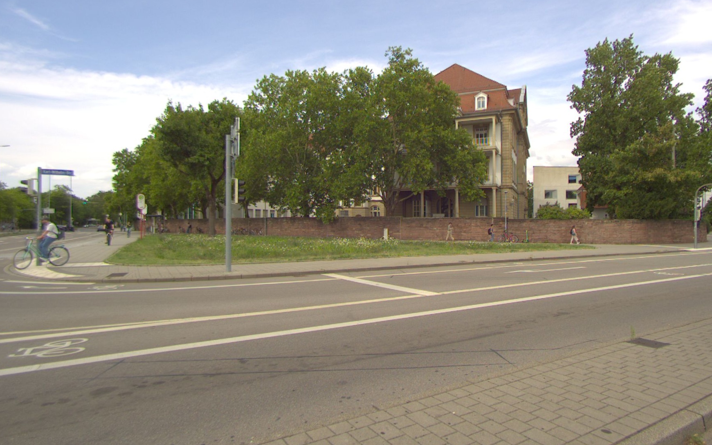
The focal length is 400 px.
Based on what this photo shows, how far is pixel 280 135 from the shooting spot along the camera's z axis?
43.8m

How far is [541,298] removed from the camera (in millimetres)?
8437

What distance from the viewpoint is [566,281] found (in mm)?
11234

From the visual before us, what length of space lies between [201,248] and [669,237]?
43681 millimetres

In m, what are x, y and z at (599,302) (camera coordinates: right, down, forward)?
(4.75, 1.50, 7.71)

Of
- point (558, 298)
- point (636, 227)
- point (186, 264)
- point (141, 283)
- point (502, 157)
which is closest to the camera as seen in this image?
point (558, 298)

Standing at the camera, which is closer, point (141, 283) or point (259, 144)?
point (141, 283)

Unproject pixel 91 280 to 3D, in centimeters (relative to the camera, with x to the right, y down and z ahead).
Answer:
(-776, 165, 1214)

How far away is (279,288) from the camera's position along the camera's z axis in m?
10.5

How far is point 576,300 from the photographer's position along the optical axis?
808cm

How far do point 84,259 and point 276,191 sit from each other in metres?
35.1

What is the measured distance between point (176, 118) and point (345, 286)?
22220mm

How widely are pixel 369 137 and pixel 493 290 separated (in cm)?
3175

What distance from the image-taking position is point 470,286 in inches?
407

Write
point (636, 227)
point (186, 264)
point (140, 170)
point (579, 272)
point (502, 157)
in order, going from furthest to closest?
point (140, 170) → point (502, 157) → point (636, 227) → point (186, 264) → point (579, 272)

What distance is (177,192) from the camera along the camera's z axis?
5851 centimetres

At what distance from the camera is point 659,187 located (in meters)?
37.4

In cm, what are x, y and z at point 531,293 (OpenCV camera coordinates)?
(404, 156, 910)

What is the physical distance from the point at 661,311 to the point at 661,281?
4985 mm

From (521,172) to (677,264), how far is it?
175 ft

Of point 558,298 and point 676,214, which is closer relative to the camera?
point 558,298

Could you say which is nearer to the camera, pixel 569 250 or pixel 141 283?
pixel 141 283

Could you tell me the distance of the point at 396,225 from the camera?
42.2 metres
